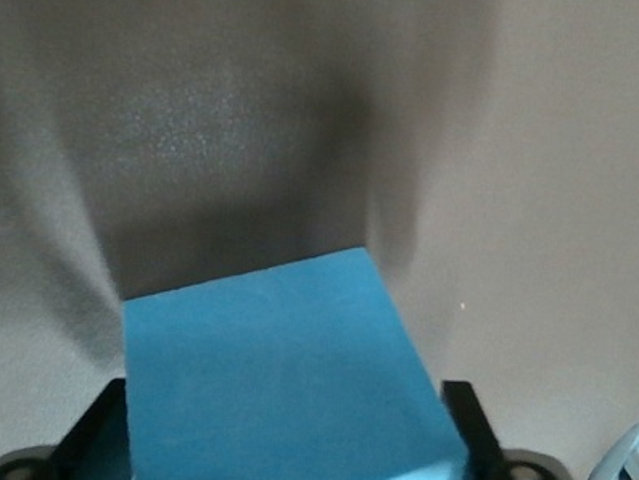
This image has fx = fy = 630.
Give the depth of point (309, 177) relative to the camera.
Around 140 mm.

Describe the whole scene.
A blue, flat-faced block-like object sits between two black gripper fingers at the bottom of the view. Behind it is a plain greyish-beige surface with soft, dark shadows. Part of a pale, curved object shows at the lower right corner.

What is the distance between the camera and the blue block @ (285, 419)?
Around 122 mm.

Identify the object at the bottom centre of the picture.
It is a blue block-like object with a flat face.

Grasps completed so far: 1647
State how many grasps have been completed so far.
1647 grasps

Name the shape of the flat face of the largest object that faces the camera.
Roughly a four-sided square or rectangle

Of point (538, 403) and point (176, 205), is the latter farther from the camera?
No.

